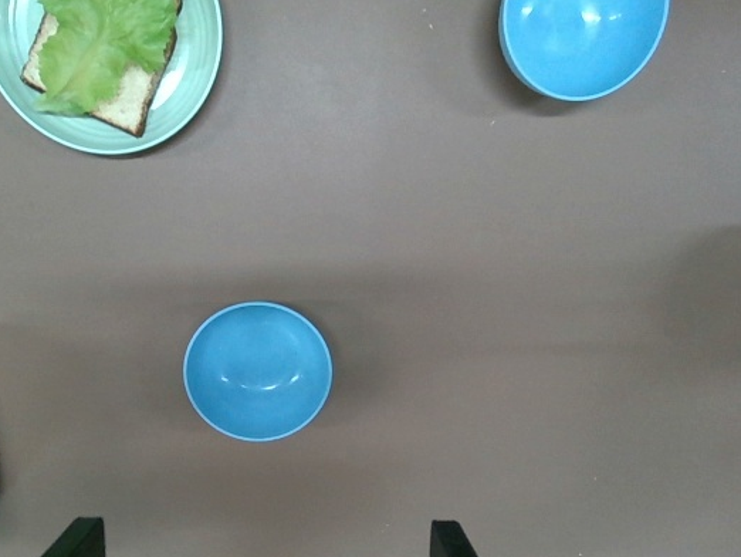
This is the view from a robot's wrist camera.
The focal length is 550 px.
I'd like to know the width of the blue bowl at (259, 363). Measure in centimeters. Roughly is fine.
My estimate is 13 cm.
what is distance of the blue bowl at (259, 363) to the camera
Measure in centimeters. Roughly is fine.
It's roughly 54 cm from the lens.
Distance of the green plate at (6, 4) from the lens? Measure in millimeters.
It's 449 mm away.
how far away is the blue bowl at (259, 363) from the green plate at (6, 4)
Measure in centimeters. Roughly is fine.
37 cm or so.
